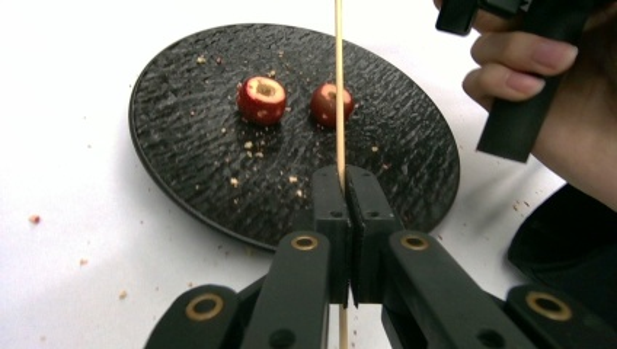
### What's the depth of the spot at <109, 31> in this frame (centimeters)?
24 cm

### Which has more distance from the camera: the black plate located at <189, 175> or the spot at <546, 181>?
the spot at <546, 181>

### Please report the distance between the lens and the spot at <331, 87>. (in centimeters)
22 cm

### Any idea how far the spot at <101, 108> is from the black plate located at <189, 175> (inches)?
3 in

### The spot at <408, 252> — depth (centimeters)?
6 cm

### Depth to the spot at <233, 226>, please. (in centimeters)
14 cm

